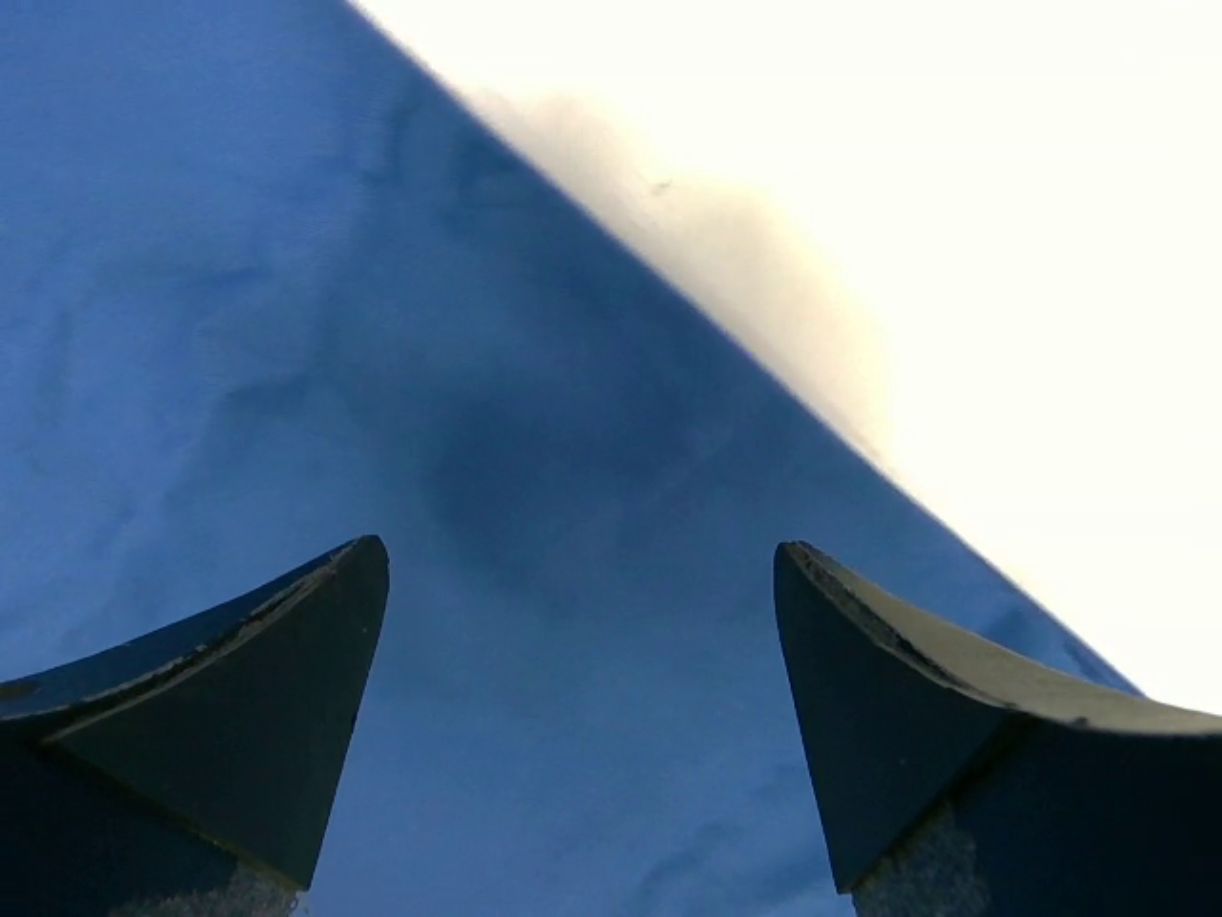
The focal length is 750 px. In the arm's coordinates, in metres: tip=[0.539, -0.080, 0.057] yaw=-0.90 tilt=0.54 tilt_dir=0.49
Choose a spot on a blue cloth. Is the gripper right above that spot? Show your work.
Blue cloth: pixel (302, 319)
Going straight down, the gripper lands at: (573, 494)
Gap right in the picture ≈ -0.057 m
Gap up in the picture ≈ 0.041 m
Picture right, in the arm's axes = (cos(yaw), sin(yaw)) = (cos(-0.90), sin(-0.90)) = (0.622, -0.783)
Picture up, in the arm's axes = (-sin(yaw), cos(yaw)) = (0.783, 0.622)
Move = gap right · picture right + gap up · picture up = -0.057 · (0.622, -0.783) + 0.041 · (0.783, 0.622) = (-0.003, 0.070) m
New position = tip + move = (0.539, -0.080) + (-0.003, 0.070) = (0.536, -0.010) m
Length of the move = √((-0.003)² + 0.070²) = 0.070 m
Lined up (within 0.02 m)? 0.070 ≥ 0.02, so no
